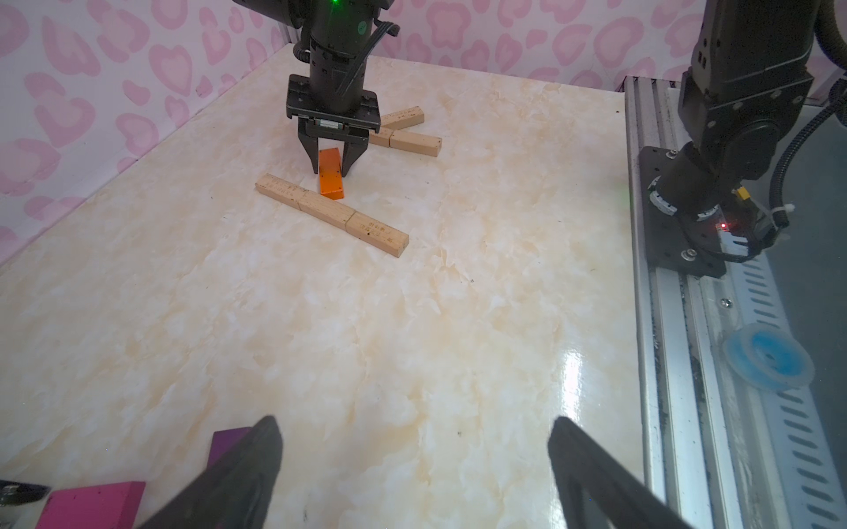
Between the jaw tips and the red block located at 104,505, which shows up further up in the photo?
In the photo, the jaw tips appear further up.
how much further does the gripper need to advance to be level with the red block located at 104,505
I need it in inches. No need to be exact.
Close to 2 in.
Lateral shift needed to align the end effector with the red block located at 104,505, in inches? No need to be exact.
Best guess: 9 in left.
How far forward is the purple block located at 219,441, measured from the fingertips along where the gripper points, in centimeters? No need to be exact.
Approx. 9 cm.
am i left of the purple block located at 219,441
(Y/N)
N
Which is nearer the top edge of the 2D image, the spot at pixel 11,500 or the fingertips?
The fingertips are nearer the top of the 2D image than the spot at pixel 11,500.
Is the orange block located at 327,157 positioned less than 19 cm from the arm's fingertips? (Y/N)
N
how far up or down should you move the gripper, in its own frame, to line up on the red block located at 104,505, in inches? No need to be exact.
Move the gripper 6 in down.
